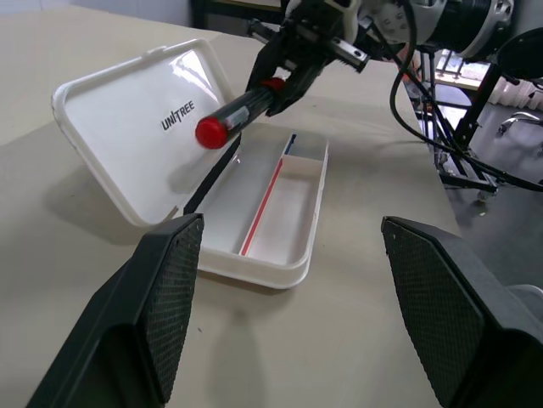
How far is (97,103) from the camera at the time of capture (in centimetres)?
18.9

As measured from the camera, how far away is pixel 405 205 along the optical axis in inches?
11.68

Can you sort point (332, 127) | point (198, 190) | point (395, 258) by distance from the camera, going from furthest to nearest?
1. point (332, 127)
2. point (198, 190)
3. point (395, 258)

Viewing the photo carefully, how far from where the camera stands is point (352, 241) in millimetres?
249

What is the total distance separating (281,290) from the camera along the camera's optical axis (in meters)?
0.200

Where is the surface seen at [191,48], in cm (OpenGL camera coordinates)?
(-6.6, 13.0, -27.6)

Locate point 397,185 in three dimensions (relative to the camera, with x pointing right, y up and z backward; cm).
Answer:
(12.0, 2.0, -31.9)

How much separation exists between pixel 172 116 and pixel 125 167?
0.065 m

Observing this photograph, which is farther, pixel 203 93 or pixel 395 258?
pixel 203 93

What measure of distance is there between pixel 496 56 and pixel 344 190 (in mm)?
205

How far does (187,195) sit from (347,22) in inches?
7.19

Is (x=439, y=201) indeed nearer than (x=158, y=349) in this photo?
No

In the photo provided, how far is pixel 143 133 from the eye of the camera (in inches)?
8.47

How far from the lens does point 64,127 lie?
0.552 feet

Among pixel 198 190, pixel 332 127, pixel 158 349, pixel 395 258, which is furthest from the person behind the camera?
pixel 332 127

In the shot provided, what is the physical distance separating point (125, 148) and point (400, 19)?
0.868ft

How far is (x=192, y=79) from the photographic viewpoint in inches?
10.67

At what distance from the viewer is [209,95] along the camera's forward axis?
287 mm

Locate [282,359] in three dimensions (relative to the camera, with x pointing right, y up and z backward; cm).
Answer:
(0.5, -7.6, -16.6)

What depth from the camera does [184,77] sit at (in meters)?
0.264

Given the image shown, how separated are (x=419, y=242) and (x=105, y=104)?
0.186 m

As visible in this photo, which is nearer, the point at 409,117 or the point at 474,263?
the point at 474,263

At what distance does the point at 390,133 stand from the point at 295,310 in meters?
0.300
